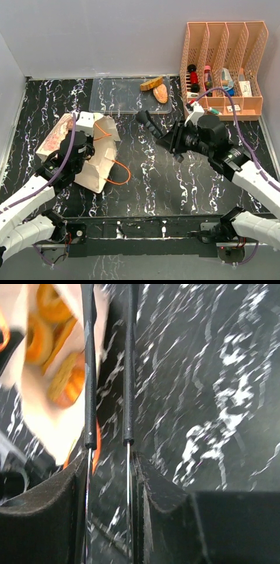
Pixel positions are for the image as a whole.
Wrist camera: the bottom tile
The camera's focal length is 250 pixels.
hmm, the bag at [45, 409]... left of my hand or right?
left
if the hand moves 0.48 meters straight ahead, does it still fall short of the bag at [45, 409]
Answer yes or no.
No
